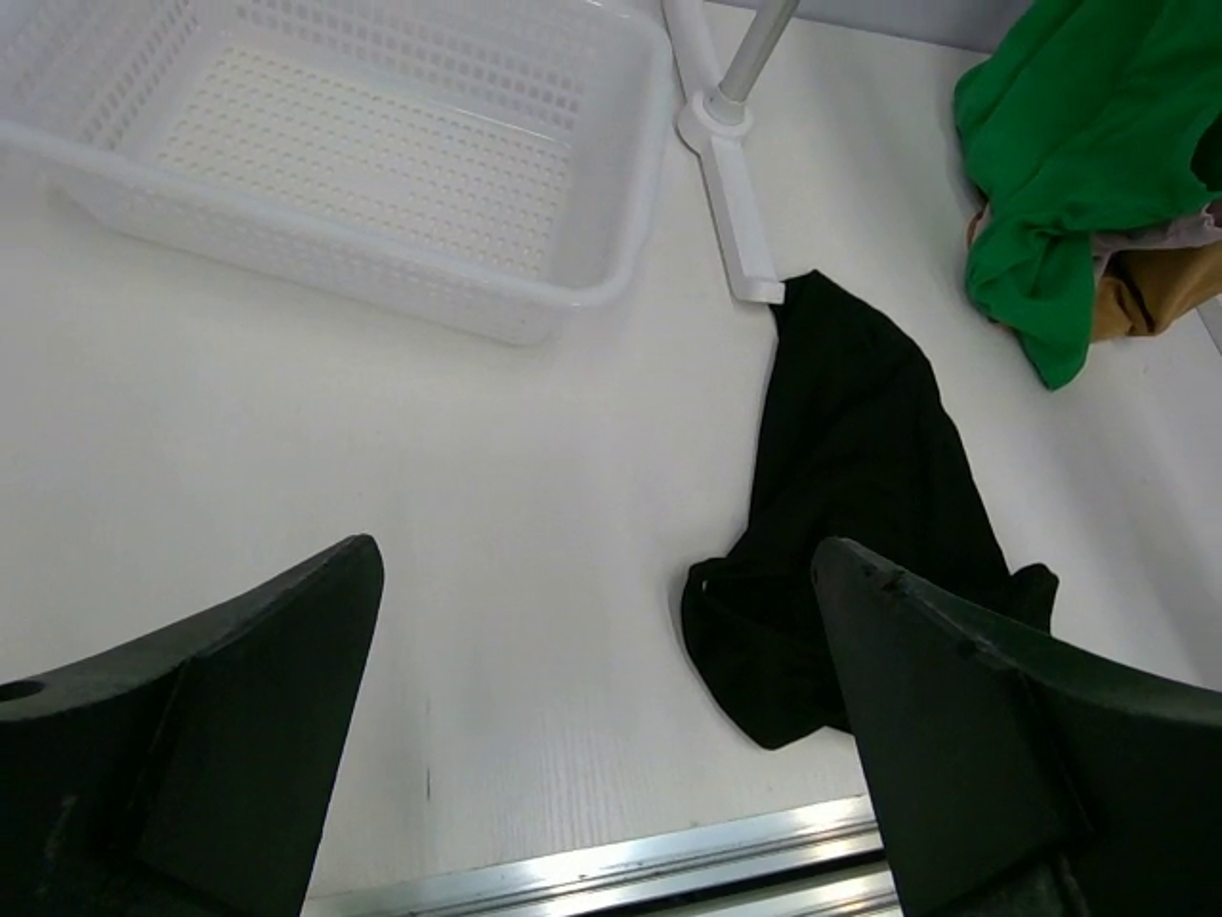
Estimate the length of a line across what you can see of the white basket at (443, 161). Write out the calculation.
Physical span ≈ 32.2 cm
Edges: (50, 171), (655, 171)
Span in the image = 655 - 50 = 605 px
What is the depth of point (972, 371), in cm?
59.5
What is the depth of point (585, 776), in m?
0.39
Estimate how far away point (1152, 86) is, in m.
0.58
